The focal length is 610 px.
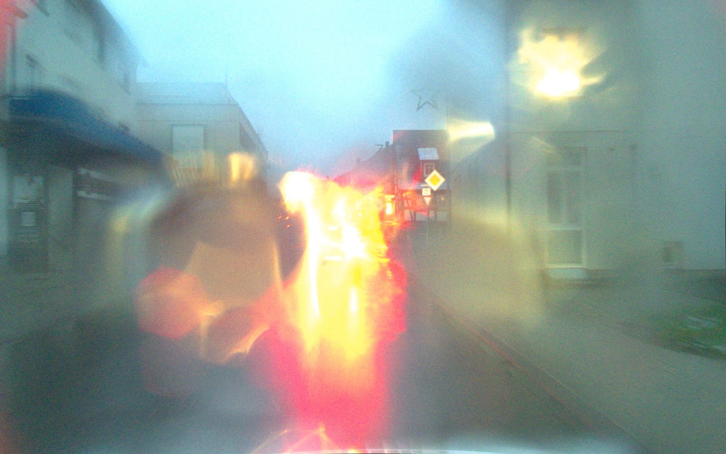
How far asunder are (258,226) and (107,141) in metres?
42.0

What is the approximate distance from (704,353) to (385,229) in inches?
1379

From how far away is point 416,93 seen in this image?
77.6ft

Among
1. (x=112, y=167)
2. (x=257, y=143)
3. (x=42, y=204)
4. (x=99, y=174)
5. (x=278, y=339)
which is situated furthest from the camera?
(x=257, y=143)

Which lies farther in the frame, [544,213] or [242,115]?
[242,115]

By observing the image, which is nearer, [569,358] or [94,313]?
[569,358]

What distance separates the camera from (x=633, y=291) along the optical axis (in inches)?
541

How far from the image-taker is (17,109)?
17.5 m

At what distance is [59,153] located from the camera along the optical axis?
1811cm

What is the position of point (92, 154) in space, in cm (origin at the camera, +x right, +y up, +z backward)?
(-963, 228, -2124)

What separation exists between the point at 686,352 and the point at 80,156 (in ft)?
62.0

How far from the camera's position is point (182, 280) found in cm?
1848

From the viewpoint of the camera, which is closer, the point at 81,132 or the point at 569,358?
the point at 569,358

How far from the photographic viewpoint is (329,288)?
17.6m

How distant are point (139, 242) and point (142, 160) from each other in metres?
8.61

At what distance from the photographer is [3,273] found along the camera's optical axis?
17.0m

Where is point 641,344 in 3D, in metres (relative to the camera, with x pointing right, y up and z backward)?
(3.17, -1.34, -7.10)

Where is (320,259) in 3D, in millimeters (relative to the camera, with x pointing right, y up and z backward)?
(-1407, -1002, -17625)

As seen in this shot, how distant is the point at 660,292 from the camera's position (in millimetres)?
13098

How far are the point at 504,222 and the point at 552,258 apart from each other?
1.45 meters

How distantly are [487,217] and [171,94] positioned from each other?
48.0 m

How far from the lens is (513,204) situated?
549 inches

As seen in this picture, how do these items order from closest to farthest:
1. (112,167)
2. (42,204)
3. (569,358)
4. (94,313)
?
(569,358), (94,313), (42,204), (112,167)
